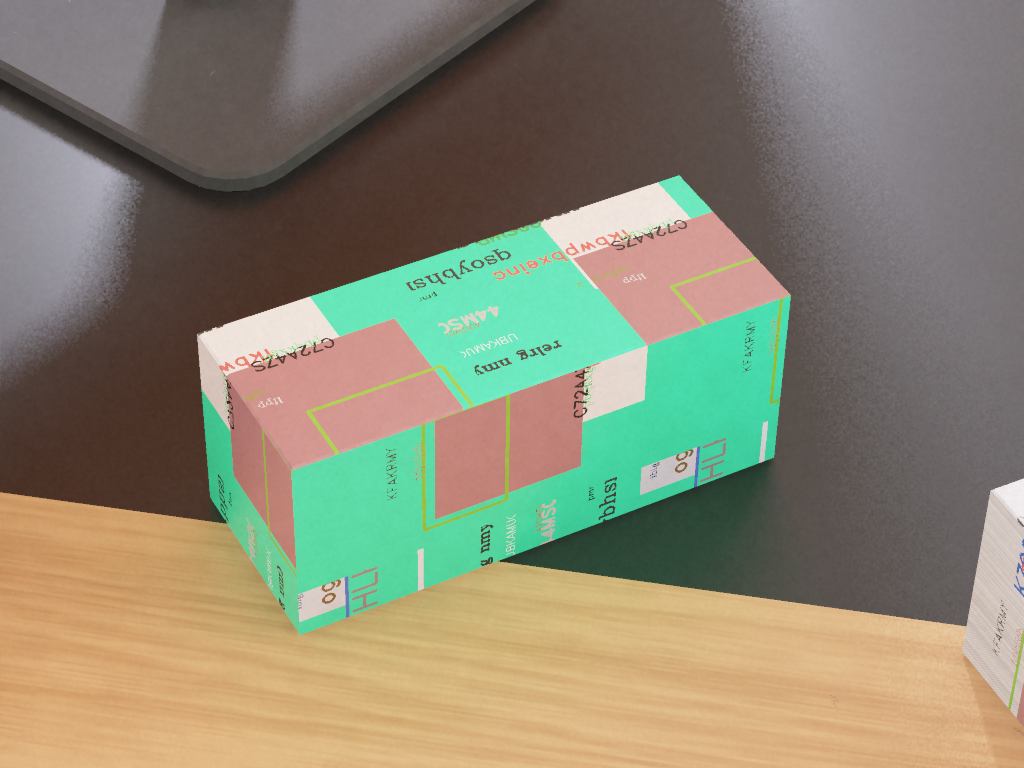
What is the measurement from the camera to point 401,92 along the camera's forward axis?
45.26 inches

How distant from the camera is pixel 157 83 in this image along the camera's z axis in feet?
3.74

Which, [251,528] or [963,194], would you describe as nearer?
[251,528]

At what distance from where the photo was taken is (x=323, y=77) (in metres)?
1.14

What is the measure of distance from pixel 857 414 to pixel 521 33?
261 mm

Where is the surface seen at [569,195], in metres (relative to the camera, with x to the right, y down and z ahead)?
(0.022, -0.073, 1.106)

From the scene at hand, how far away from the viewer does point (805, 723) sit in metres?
0.91

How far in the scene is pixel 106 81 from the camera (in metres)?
1.14

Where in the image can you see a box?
(490, 399)

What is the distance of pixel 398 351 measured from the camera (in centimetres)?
92.1

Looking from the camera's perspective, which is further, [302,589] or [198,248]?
[198,248]

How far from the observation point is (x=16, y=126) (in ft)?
3.72

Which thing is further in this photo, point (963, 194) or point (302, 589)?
point (963, 194)

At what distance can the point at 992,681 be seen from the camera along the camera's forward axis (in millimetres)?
916

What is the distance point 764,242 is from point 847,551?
0.17 metres

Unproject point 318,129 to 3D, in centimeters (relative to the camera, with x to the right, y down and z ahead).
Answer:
(-7.6, -10.0, 111.9)

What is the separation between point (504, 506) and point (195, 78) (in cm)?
28.8

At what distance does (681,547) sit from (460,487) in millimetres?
87
